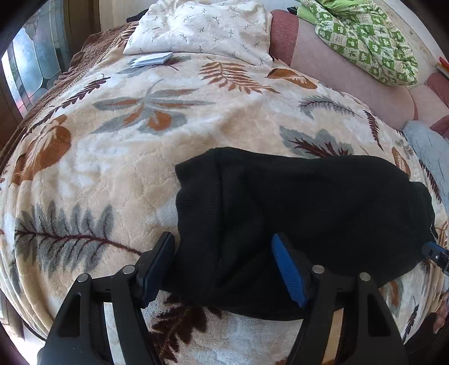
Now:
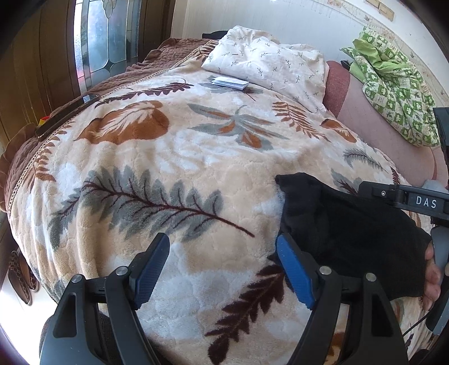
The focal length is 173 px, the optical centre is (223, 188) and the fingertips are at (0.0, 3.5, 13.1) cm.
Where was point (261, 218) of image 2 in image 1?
[157, 233]
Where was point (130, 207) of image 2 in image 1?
[44, 246]
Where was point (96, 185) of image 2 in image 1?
[21, 231]
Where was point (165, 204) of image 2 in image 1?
[68, 234]
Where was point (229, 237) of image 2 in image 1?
[121, 264]
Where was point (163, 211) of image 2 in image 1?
[67, 243]
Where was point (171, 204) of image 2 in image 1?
[71, 233]
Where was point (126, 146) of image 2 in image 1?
[35, 181]
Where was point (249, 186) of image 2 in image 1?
[138, 191]
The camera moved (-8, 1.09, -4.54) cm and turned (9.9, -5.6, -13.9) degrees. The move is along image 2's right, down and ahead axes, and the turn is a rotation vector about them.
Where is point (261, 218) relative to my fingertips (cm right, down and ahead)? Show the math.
Match in image 1: (157, 233)
Lens distortion: small
With the camera's turn undone = (157, 233) rotated by (-9.9, 5.6, 13.9) degrees = (160, 248)
Parallax in x = 160 - 261 = -101 px
Pixels from centre = 160 - 223 = -63 px
Depth = (focal length * move right - pixels from centre * move ahead) / parallax = (173 * (-8) - (-63) * (-4.54)) / (-101) = (-1384 - 286.02) / (-101) = -1670.02 / (-101) = 16.5 cm
Right of the camera = (x - centre x) * depth / focal length = (261 - 223) * 16.5 / 173 = 3.6 cm
Down from the camera = (y - centre y) * depth / focal length = (218 - 188) * 16.5 / 173 = 2.9 cm
From the fingertips = (right, down, depth) - fingertips = (3.6, 2.9, 16.5) - (0.0, 3.5, 13.1) = (3.6, -0.6, 3.4) cm
Is that point where the fingertips would close? no
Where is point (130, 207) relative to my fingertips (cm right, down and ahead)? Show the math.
Match in image 1: (44, 246)
Lens distortion: too large to triangulate
Depth by eye ≈ 14.0 cm
Right of the camera ≈ -8.5 cm
Down from the camera ≈ 1.7 cm
From the fingertips = (right, down, depth) - fingertips = (-8.5, 1.7, 14.0) - (0.0, 3.5, 13.1) = (-8.5, -1.8, 0.9) cm
Is that point where the fingertips would close? no
